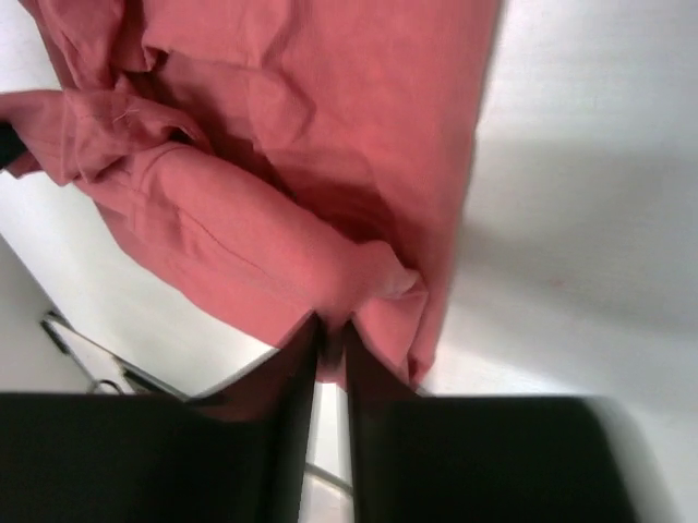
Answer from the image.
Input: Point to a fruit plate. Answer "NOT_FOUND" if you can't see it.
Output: NOT_FOUND
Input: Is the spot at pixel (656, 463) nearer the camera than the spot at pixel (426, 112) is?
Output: No.
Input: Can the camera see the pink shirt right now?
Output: Yes.
